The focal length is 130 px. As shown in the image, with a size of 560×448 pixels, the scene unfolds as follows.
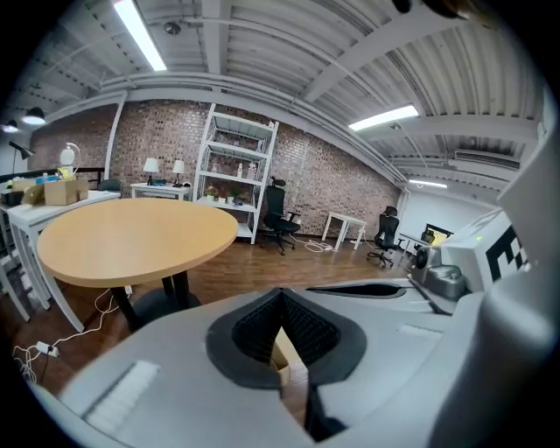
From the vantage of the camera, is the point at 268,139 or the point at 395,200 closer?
the point at 268,139

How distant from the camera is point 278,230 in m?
2.12

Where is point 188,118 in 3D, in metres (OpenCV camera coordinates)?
(-1.694, -1.929, 1.746)

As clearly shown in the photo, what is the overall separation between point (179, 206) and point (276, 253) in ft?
5.15

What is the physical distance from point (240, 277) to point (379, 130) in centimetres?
382.2

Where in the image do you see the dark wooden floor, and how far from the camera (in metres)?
(245, 276), 1.352 metres

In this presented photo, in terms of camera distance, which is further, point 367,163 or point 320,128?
point 367,163

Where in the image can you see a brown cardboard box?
[283, 355]

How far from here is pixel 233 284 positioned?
1.19 m

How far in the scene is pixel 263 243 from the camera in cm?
233.9

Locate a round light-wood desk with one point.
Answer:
[131,241]

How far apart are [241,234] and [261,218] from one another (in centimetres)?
80.5

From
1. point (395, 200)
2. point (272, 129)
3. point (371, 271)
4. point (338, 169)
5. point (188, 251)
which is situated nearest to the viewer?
point (188, 251)

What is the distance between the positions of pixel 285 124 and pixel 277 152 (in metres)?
0.64

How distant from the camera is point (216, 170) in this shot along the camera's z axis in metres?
1.92

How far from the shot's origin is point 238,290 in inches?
44.54

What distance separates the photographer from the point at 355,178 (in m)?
3.35

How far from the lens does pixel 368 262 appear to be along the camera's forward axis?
246.4cm

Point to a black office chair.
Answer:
(281, 215)

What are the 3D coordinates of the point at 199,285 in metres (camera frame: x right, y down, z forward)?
(-0.746, 0.575, 1.042)

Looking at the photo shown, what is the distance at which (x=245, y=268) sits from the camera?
1.51m
